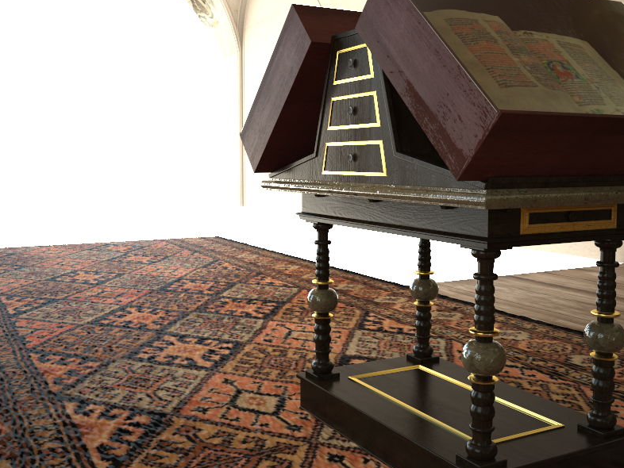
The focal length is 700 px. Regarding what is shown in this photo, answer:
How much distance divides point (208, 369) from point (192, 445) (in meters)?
1.15

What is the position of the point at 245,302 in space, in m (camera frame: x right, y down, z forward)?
(-0.59, 0.61, 6.26)

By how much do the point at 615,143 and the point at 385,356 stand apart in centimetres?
255

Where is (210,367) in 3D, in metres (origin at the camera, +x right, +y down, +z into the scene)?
(-0.62, 0.82, 4.31)

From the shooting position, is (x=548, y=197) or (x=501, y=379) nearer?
(x=548, y=197)

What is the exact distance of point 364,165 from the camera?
278cm

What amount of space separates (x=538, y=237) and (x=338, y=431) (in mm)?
1400

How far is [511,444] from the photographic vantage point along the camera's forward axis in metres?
2.73

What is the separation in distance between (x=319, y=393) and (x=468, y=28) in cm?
190

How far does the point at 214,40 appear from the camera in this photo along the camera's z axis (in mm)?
19936

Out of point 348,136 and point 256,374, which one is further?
point 256,374

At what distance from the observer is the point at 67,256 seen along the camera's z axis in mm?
9193

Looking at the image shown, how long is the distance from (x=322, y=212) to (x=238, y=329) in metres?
2.17

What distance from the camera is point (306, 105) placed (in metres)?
3.22

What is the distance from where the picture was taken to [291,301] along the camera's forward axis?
20.8 ft

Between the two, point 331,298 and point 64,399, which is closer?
point 331,298

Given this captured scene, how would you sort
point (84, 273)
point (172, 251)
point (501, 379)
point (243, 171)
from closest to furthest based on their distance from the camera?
1. point (501, 379)
2. point (84, 273)
3. point (172, 251)
4. point (243, 171)

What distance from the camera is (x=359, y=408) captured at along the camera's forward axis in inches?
122

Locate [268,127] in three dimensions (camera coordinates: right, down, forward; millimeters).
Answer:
(-204, -504, 3311)

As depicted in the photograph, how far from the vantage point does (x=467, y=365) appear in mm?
2492

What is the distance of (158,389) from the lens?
3902 millimetres

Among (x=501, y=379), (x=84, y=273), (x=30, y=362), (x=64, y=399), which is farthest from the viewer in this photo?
(x=84, y=273)

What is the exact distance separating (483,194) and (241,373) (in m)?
2.43
